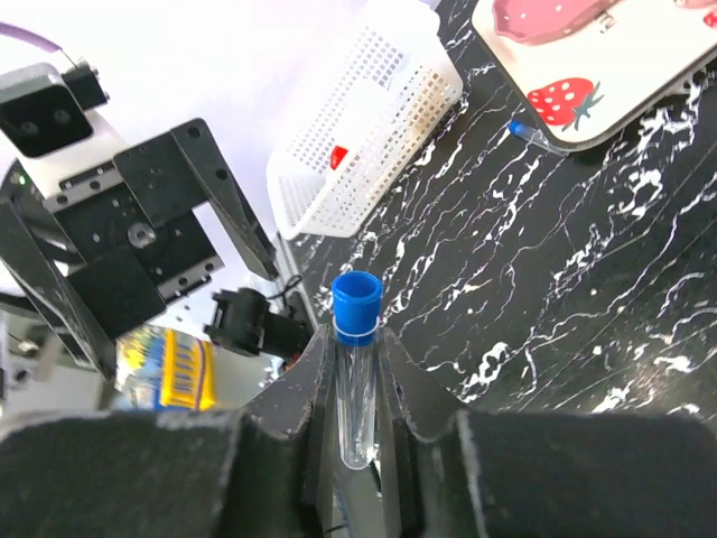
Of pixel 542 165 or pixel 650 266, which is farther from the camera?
pixel 542 165

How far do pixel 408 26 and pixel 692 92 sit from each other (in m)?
0.393

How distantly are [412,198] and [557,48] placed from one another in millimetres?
239

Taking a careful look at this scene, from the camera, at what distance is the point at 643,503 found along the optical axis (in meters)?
0.029

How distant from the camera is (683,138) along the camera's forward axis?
13.55 inches

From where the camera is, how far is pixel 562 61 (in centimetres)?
46.4

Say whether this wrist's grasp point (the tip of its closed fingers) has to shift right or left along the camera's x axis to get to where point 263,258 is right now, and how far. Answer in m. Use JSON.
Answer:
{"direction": "left", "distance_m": 0.052}

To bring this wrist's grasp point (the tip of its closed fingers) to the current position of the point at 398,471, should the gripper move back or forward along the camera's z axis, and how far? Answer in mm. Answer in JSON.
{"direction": "back", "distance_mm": 89}

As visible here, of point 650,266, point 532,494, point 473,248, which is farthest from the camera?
point 473,248

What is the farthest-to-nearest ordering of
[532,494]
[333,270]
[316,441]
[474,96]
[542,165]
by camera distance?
[333,270] > [474,96] > [542,165] > [316,441] > [532,494]

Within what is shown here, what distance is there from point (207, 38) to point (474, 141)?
46.5cm

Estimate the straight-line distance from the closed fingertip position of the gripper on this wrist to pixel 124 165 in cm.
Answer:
20.5

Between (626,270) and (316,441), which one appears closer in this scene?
(316,441)

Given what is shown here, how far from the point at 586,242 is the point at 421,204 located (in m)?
0.241

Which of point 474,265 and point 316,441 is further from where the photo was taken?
point 474,265

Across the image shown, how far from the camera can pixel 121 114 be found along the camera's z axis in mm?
718

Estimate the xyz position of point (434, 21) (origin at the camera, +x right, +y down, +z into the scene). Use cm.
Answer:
(8.2, -29.0, 50.1)

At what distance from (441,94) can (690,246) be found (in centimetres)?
36.0

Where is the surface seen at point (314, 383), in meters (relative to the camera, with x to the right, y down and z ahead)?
(-0.010, 0.023, 0.091)

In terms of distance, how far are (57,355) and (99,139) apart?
32.64 inches

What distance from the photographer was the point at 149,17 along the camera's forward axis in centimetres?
65.5

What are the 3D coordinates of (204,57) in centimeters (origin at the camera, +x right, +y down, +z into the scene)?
(-25.7, -35.1, 70.7)

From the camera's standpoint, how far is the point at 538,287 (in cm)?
40.1

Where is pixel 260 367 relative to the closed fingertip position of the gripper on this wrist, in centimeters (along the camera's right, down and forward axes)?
(-18.2, 14.8, 63.6)

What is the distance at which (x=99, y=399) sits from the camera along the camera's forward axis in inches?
98.91

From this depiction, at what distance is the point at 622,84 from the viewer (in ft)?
1.302

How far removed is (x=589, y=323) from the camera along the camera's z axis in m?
0.353
